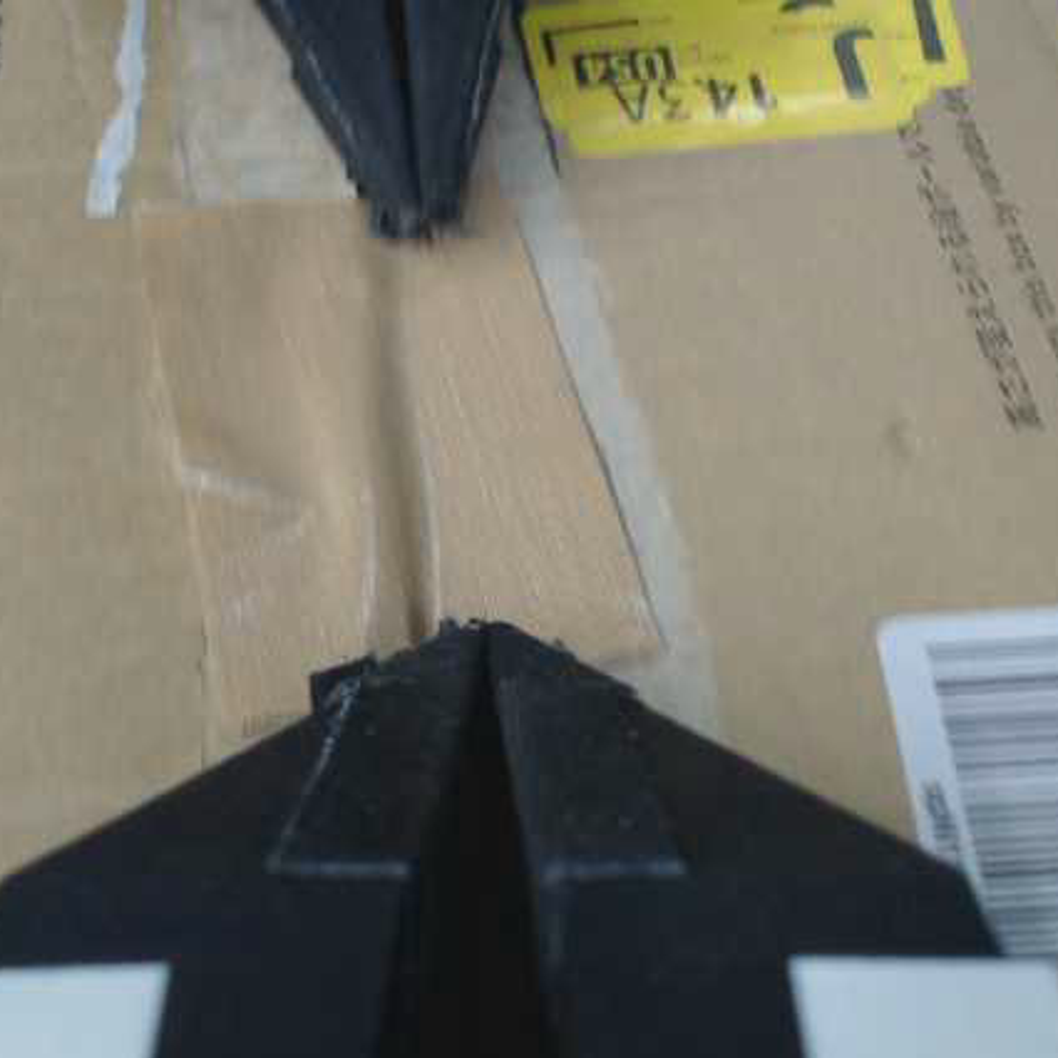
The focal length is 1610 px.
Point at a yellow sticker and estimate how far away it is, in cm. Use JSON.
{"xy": [639, 75], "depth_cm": 22.1}
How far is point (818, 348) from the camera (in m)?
0.200
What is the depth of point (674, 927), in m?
0.091
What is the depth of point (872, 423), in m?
0.194
